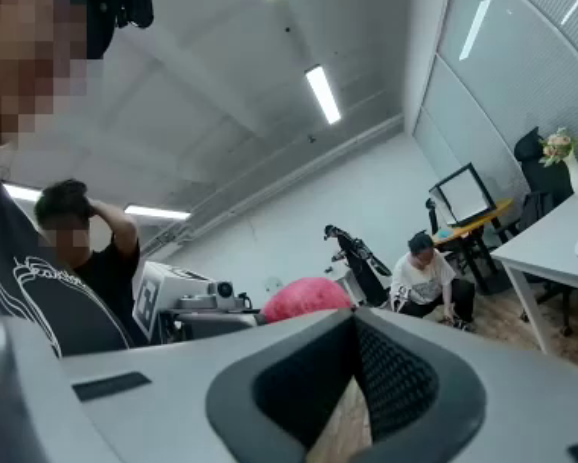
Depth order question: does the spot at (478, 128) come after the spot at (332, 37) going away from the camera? No.
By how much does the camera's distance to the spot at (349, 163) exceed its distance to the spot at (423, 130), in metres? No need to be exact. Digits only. 1.4
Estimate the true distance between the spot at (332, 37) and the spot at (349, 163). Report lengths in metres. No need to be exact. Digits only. 2.4
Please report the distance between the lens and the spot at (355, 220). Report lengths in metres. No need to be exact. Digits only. 4.3
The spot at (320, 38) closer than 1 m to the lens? No.
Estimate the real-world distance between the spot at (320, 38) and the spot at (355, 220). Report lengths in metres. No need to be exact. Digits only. 3.2
